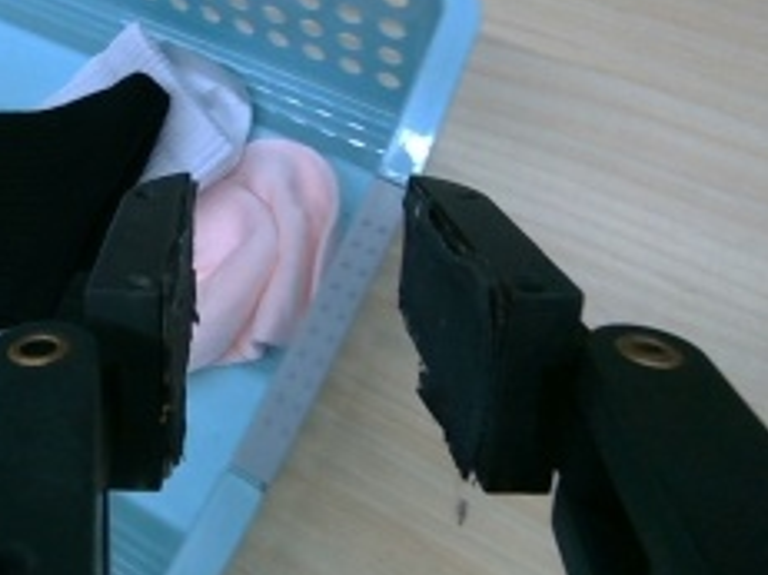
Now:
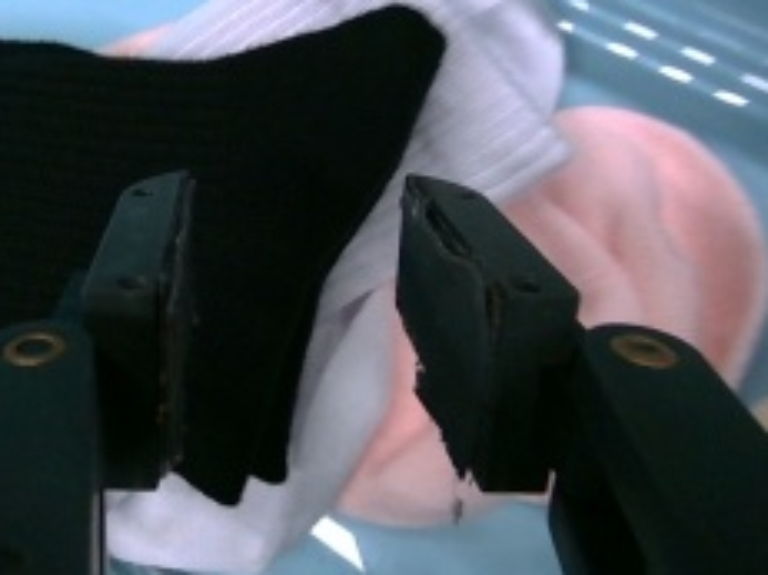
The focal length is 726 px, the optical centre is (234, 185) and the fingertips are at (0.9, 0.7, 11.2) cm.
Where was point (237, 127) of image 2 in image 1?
[62, 144]
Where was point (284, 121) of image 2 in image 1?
[87, 139]
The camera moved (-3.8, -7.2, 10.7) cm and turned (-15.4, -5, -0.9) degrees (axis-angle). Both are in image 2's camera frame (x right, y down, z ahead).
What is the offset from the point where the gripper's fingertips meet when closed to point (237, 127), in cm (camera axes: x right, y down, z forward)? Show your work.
Match in image 1: (62, 144)
Lens distortion: small
With the camera's turn undone = (62, 144) rotated by (15.4, 5, 0.9) degrees = (123, -60)
Disparity in y = -60 − 127 = -187 px
Pixels from centre = -60 − 185 = -245 px
Depth = (focal length × move down − pixels from centre × move ahead) ÷ disparity = (726 × (-7.2) − (-245) × 10.7) ÷ (-187) = (-5227.2 − (-2621.5)) ÷ (-187) = -2605.7 ÷ (-187) = 13.9 cm
Right of the camera = (x − centre x) × depth ÷ focal length = (237 − 234) × 13.9 ÷ 726 = 0.1 cm
Down from the camera = (y − centre y) × depth ÷ focal length = (127 − 185) × 13.9 ÷ 726 = -1.1 cm
Offset = (right, down, depth) − fingertips = (0.1, -1.1, 13.9) − (0.9, 0.7, 11.2) = (-0.8, -1.8, 2.7) cm
Between the fingers? no
